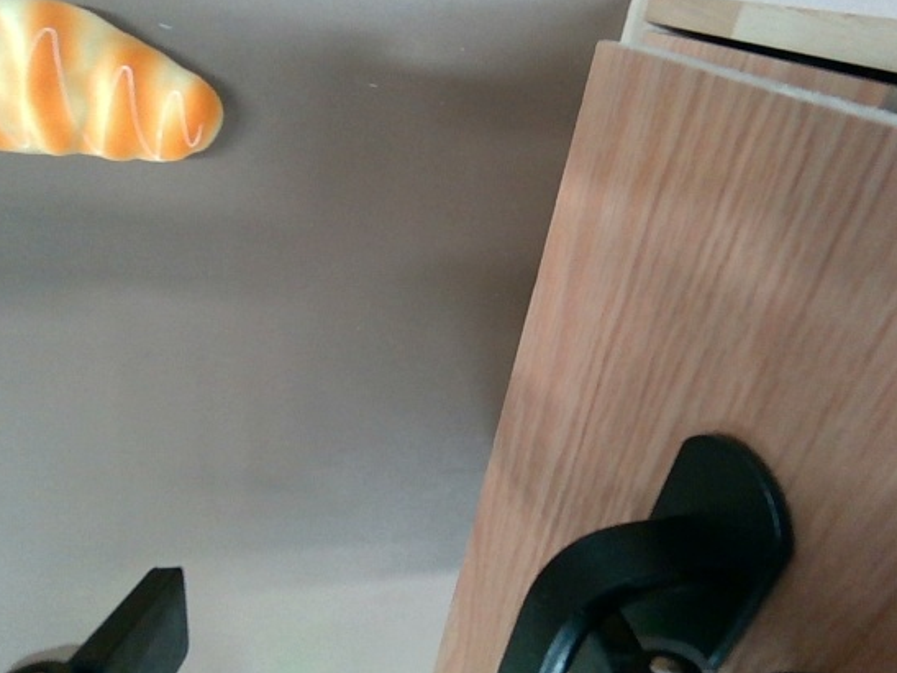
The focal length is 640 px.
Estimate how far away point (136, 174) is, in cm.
30.9
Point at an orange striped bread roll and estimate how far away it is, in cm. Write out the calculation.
Position in the image: (48, 79)
Edges: (49, 153), (60, 3)
Size in the image = √((60 - 49)² + (153 - 3)²) = 150 px
Physical size ≈ 5.9 cm
Distance = focal length × physical size / size in the image = 640 × 5.9 / 150 = 25.2 cm
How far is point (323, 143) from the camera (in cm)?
32.2
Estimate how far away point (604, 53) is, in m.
0.18
